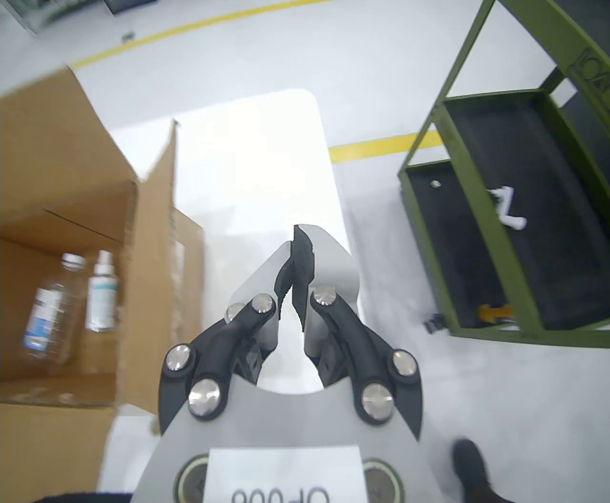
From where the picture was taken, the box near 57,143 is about 9.0 in away.
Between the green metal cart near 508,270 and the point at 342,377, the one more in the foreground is the point at 342,377.
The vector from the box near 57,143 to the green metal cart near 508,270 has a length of 31.3 in.
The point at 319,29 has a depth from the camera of 58.4 in.
